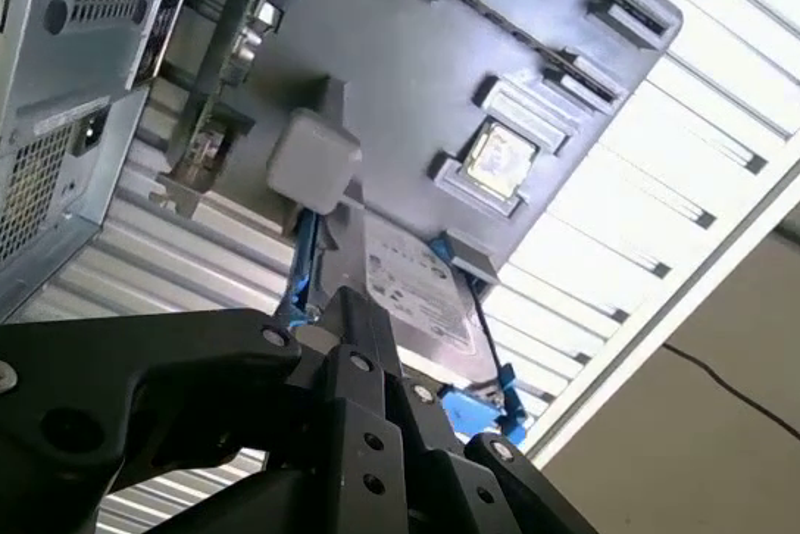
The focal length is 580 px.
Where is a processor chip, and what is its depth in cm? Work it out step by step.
Location: (499, 162)
Opposite edges: (485, 189), (514, 133)
Span in pixels = √((514 − 485)² + (189 − 133)²) = 63 px
True span ≈ 3.4 cm
Depth = focal length × true span / span in pixels = 580 × 3.4 / 63 = 31.3 cm
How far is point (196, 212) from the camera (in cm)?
36.5
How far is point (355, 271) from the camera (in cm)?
27.3
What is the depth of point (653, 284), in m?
0.389
